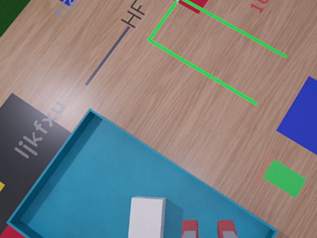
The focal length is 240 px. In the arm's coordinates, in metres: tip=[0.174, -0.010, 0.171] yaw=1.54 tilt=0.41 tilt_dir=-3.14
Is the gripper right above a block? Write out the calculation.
Block: at (146, 223)
Where the gripper would land: (201, 207)
Offset right in the picture ~ -0.052 m
Offset up in the picture ~ -0.012 m
Picture right, in the arm's axes = (cos(yaw), sin(yaw)) = (cos(1.54), sin(1.54)) = (0.031, 1.000)
Picture up, in the arm's axes = (-sin(yaw), cos(yaw)) = (-1.000, 0.031)
Move = offset right * picture right + offset up * picture up = -0.052 * (0.031, 1.000) + (-0.012) * (-1.000, 0.031) = (0.010, -0.052) m
New position = tip + move = (0.174, -0.010) + (0.010, -0.052) = (0.184, -0.062) m
Distance to move = sqrt(0.010**2 + (-0.052)**2) = 0.053 m
Lined up (within 0.02 m)? 0.053 >= 0.02, so no
